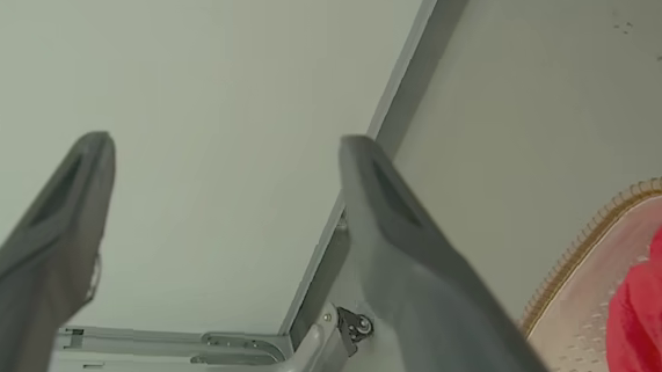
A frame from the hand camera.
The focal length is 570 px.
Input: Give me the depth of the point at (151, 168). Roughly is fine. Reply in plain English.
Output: The camera is 88 cm from the point at (151, 168).
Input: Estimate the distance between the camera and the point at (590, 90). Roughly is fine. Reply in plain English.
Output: Depth: 67 cm.
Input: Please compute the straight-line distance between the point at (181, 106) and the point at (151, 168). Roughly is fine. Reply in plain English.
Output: Estimated: 13 cm.
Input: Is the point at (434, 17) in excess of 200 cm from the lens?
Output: no
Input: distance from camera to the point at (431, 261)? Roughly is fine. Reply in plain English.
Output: It's 9 cm away.
